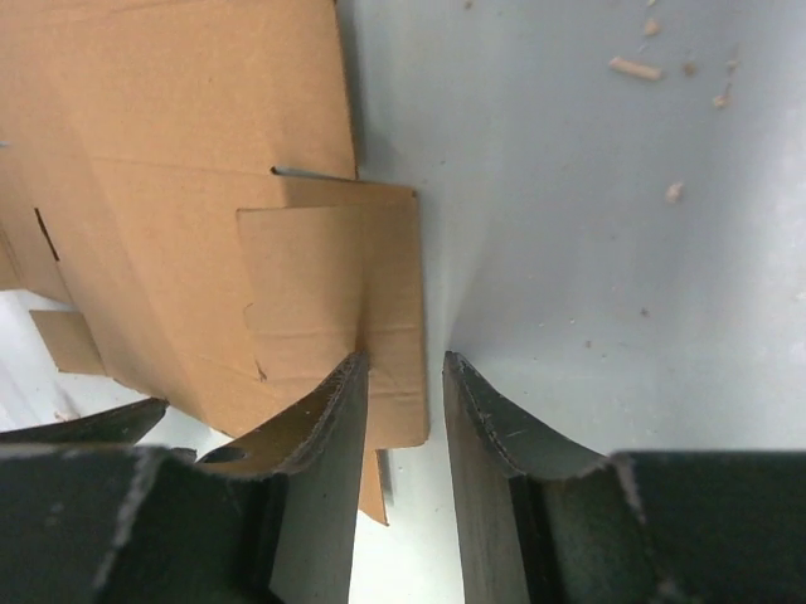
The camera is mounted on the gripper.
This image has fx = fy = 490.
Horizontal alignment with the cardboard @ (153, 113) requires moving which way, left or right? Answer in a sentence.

Measured against the claw, the cardboard @ (153, 113) lies left.

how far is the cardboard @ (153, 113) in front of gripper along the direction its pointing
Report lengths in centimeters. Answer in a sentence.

The cardboard @ (153, 113) lies ahead of the gripper tips, along the gripper axis, by 8.0 centimeters.

